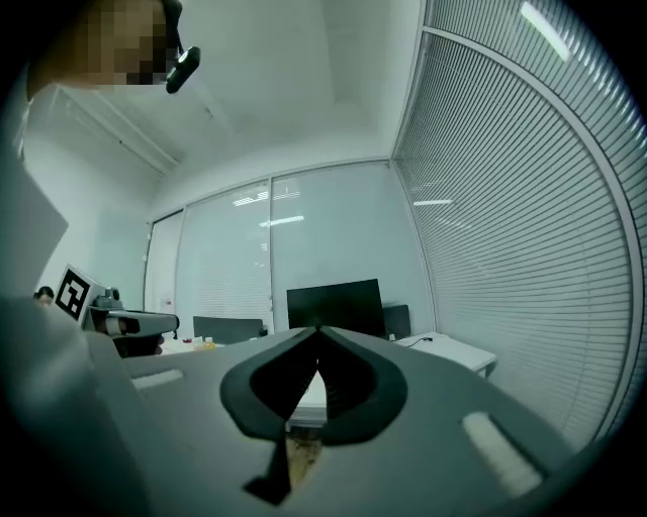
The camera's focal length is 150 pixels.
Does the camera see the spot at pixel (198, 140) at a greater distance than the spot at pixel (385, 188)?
Yes.
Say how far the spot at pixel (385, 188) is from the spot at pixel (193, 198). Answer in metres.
2.12 m.
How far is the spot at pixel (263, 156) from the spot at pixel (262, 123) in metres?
0.61 m.
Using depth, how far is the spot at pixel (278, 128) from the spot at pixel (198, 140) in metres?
1.33 m.
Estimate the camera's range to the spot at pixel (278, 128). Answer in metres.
1.46 m.
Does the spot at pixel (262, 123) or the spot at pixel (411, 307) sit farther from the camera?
The spot at pixel (262, 123).
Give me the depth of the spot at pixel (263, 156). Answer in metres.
1.42 m.
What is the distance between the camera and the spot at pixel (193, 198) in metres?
1.45 m.
